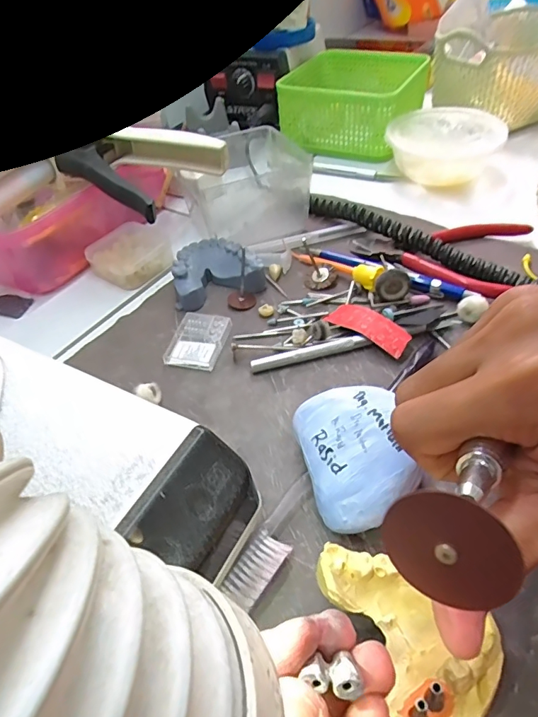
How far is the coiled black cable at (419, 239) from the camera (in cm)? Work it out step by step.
Opposite edges: (310, 196), (527, 284)
Real size ≈ 17.7 cm
Size in pixels = √((527 − 310)² + (284 − 196)²) = 234 px
Focal length ≈ 470 px
Distance from the camera = focal length × real size ÷ size in pixels = 470 × 17.7 ÷ 234 = 35.6 cm
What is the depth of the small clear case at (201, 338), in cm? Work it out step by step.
Opposite edges: (164, 364), (229, 318)
Real size ≈ 5.4 cm
Size in pixels = √((229 − 164)² + (364 − 318)²) = 80 px
Distance from the camera = focal length × real size ÷ size in pixels = 470 × 5.4 ÷ 80 = 31.7 cm
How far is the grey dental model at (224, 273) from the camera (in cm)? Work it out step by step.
Opposite edges: (172, 275), (265, 275)
Real size ≈ 7.0 cm
Size in pixels = 265 − 172 = 93 px
Distance from the camera = focal length × real size ÷ size in pixels = 470 × 7.0 ÷ 93 = 35.4 cm
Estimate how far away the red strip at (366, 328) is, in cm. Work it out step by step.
Opposite edges: (335, 309), (406, 347)
Real size ≈ 5.2 cm
Size in pixels = √((406 − 335)² + (347 − 309)²) = 81 px
Distance from the camera = focal length × real size ÷ size in pixels = 470 × 5.2 ÷ 81 = 30.2 cm
